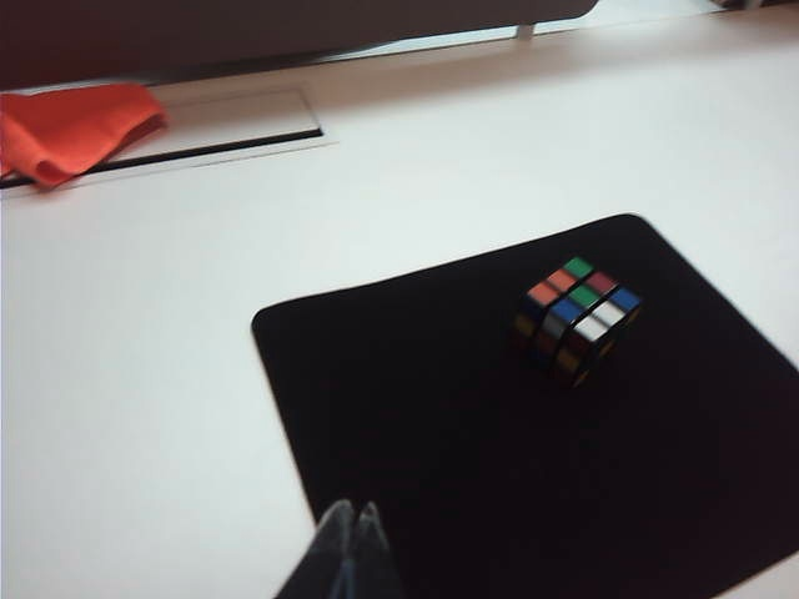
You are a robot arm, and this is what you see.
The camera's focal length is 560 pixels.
Question: Figure out the distance from the fingertips to the cube at (572, 317). I need it in centimetres. Leave out the unit.
Answer: 29.4

